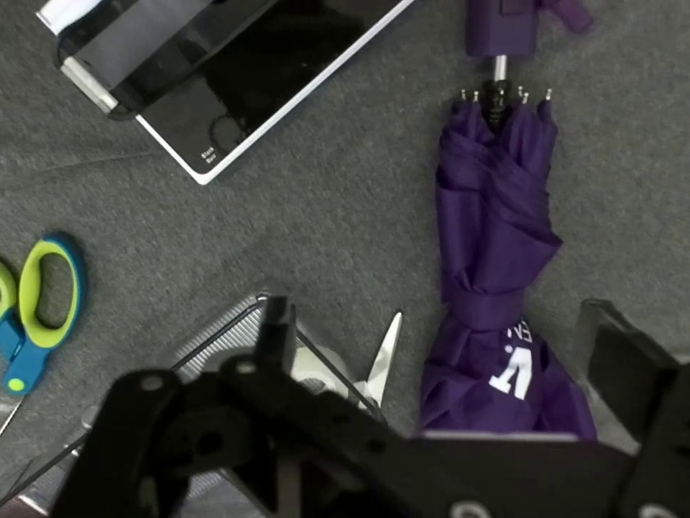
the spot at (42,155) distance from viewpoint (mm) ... 321
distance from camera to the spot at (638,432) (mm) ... 129
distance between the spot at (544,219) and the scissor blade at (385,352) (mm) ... 151
